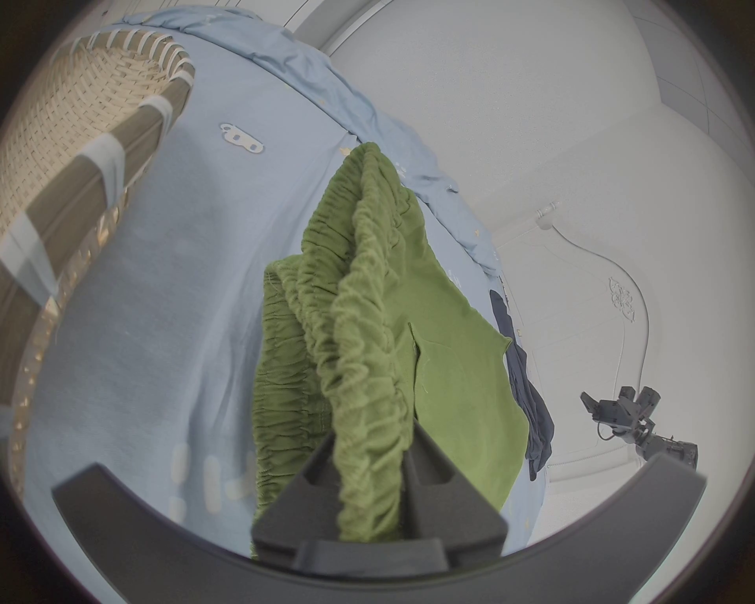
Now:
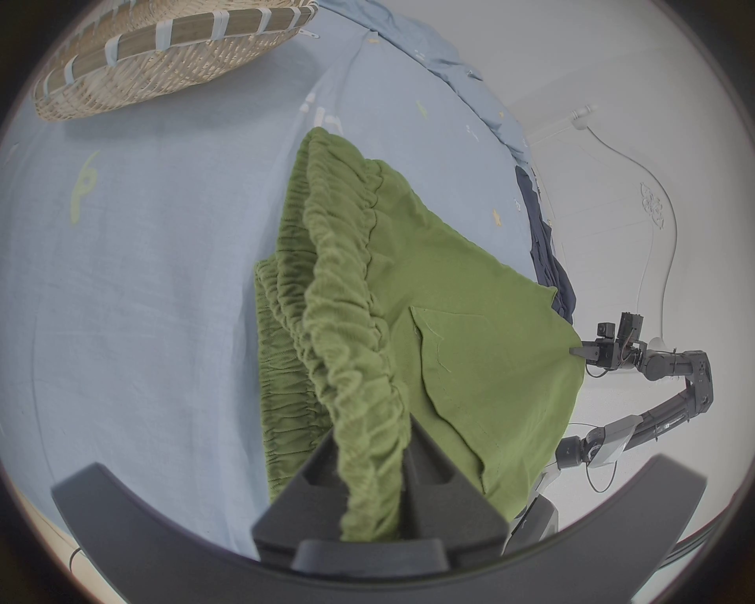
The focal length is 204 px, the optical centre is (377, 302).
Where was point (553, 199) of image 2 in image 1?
[520, 305]
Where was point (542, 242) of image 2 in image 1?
[519, 375]
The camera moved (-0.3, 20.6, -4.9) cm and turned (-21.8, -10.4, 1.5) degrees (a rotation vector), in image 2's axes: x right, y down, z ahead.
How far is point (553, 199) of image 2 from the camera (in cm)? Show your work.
Match in image 1: (520, 305)
Lens distortion: too large to triangulate
Estimated depth: about 78.6 cm
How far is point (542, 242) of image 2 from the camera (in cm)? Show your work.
Match in image 1: (519, 375)
Lens distortion: too large to triangulate
Estimated depth: about 51.9 cm
